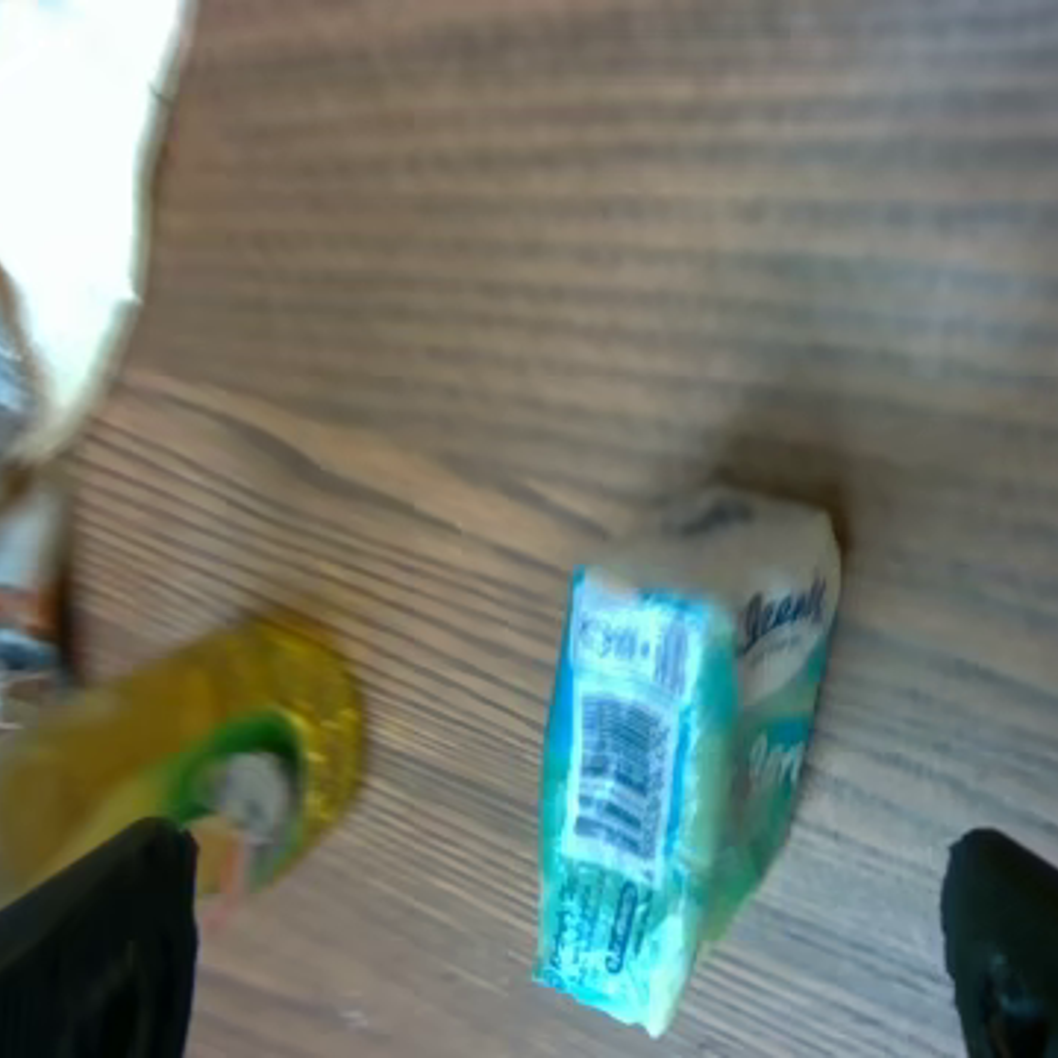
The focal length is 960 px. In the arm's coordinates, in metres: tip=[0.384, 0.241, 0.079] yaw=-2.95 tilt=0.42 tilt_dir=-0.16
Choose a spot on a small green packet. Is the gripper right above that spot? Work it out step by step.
Small green packet: at (703, 603)
Where the gripper would land: (697, 722)
Gap right in the image ≈ -0.001 m
Gap up in the image ≈ 0.015 m
Image right, in the arm's axes = (cos(yaw), sin(yaw)) = (cos(-2.95), sin(-2.95)) = (-0.982, -0.190)
Image up, in the arm's axes = (-sin(yaw), cos(yaw)) = (0.190, -0.982)
Move = gap right × image right + gap up × image up = -0.001 × (-0.982, -0.190) + 0.015 × (0.190, -0.982) = (0.004, -0.015) m
Goal = tip + move = (0.384, 0.241) + (0.004, -0.015) = (0.388, 0.226) m
Distance to move = √(0.004² + (-0.015)²) = 0.016 m
Lined up (within 0.02 m)? 0.016 < 0.02, so yes
